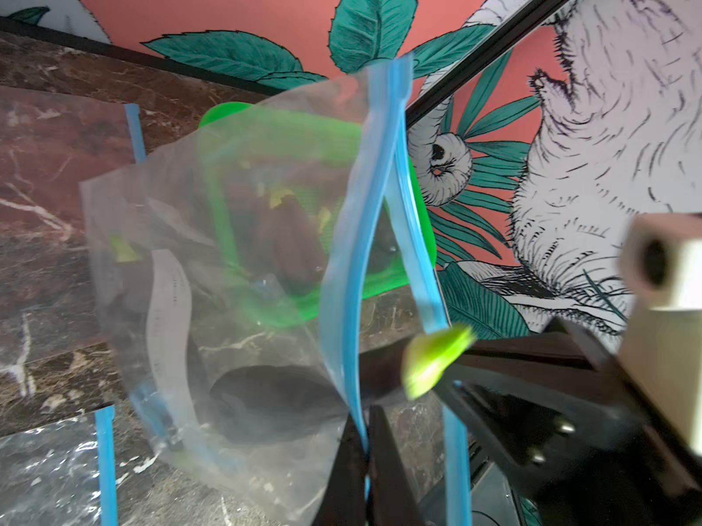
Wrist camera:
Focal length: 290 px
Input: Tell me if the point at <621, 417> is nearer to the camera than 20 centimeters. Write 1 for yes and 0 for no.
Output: 1
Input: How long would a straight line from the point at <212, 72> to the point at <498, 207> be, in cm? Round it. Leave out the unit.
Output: 59
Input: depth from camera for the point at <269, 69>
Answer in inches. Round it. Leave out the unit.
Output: 21
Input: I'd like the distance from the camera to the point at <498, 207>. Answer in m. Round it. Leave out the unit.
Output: 0.63
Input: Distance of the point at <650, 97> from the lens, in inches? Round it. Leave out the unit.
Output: 17
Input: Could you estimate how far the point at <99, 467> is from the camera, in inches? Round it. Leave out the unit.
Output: 12
